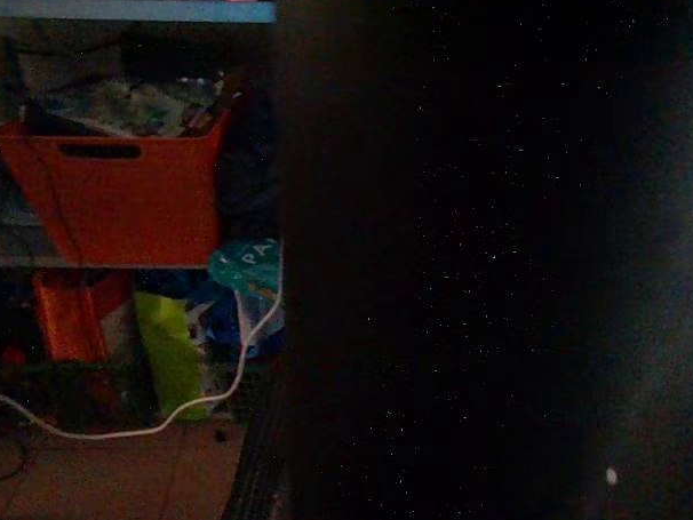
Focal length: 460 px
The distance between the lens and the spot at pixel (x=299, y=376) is 5 cm.
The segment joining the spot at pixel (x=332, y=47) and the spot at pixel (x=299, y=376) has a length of 4 cm.
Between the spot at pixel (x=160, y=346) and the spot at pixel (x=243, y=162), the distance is 40 cm.
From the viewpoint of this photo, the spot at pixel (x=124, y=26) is 84 cm away.
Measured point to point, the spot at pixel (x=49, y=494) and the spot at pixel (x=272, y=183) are 74 cm apart.
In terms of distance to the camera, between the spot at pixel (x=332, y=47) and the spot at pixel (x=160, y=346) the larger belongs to the spot at pixel (x=160, y=346).
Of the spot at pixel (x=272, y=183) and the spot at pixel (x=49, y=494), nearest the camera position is the spot at pixel (x=272, y=183).
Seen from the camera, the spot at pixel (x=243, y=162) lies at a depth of 64 cm.
